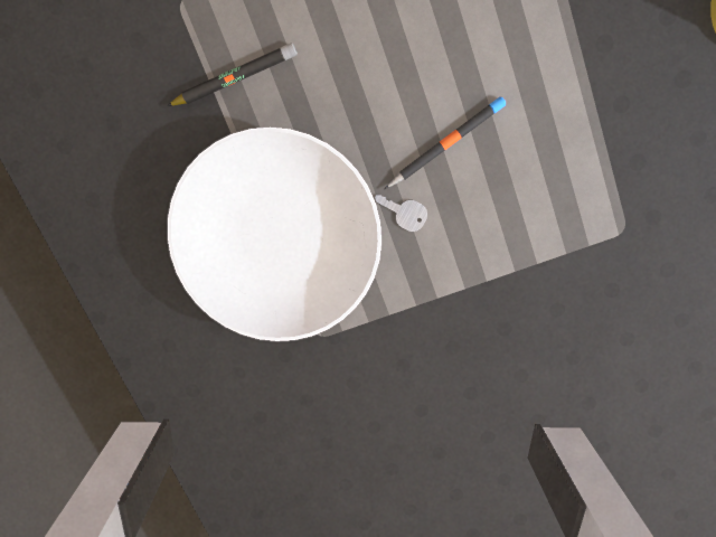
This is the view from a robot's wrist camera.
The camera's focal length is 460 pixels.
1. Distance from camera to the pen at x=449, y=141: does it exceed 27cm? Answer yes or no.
yes
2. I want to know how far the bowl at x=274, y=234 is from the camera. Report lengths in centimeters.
~41.1cm
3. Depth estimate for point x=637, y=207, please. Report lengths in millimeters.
~398mm
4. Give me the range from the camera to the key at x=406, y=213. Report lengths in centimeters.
~40.3cm
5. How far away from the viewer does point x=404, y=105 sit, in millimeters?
~387mm
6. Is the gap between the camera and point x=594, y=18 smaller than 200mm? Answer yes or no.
no
